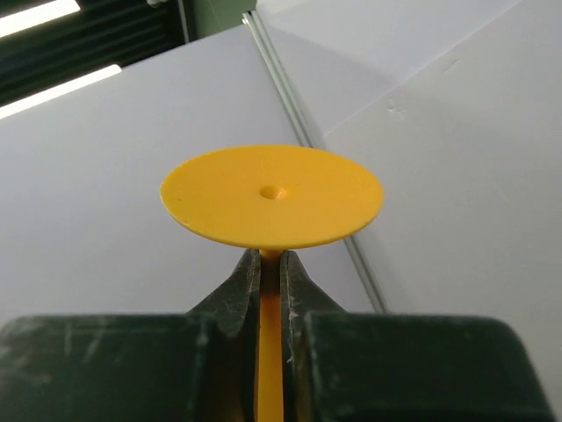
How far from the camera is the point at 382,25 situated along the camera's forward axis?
1.411 feet

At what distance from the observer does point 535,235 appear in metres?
0.345

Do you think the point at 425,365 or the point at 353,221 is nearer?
the point at 425,365

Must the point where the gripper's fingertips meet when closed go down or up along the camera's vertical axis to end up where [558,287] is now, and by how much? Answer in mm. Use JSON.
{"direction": "down", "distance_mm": 55}

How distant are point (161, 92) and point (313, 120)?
1.165 feet

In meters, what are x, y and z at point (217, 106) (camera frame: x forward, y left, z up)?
(0.805, 0.138, 0.252)

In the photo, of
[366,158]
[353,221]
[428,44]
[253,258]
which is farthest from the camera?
[366,158]

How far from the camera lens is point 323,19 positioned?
554 millimetres

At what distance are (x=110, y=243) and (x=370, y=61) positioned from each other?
25.39 inches

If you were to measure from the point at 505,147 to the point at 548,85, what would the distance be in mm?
72

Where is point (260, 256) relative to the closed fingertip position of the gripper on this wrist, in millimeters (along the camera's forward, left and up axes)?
(-20, 4, 2)

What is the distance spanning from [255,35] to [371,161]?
0.440 m

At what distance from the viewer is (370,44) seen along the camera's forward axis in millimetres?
470

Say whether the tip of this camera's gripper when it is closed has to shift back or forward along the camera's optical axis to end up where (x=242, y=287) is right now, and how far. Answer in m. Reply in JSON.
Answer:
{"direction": "back", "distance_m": 0.051}

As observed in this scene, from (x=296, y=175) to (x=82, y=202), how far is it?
778 mm

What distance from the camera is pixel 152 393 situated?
3.0 centimetres

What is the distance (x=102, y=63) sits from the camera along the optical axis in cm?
246.0

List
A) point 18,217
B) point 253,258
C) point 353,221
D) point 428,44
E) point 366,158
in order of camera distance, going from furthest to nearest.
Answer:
point 18,217
point 366,158
point 428,44
point 253,258
point 353,221

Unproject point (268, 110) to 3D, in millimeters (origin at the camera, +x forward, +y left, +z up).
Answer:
(823, 19, 249)

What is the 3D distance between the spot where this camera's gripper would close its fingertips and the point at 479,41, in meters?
0.307

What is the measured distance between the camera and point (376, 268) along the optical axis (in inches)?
31.79

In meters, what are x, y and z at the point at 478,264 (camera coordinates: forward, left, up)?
(0.451, -0.266, -0.065)

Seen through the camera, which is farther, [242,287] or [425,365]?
[242,287]

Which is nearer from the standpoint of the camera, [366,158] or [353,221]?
[353,221]

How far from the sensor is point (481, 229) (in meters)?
0.417

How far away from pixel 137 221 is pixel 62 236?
163 mm

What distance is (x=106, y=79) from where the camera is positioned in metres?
0.769
